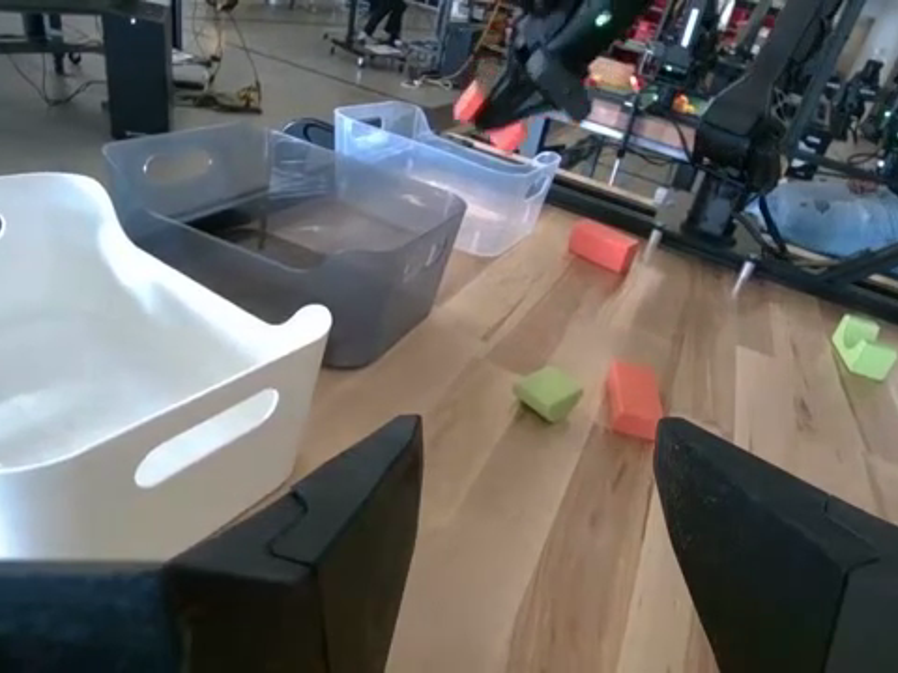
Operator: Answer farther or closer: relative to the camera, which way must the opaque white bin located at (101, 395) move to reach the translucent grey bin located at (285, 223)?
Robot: farther
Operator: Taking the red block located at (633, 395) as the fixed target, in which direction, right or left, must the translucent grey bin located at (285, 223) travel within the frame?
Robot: right
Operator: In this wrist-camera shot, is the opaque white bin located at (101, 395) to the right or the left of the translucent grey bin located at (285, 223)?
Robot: left
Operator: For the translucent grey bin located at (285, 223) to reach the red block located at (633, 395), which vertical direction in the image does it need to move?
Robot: down
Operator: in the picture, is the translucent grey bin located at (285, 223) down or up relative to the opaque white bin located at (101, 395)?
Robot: up
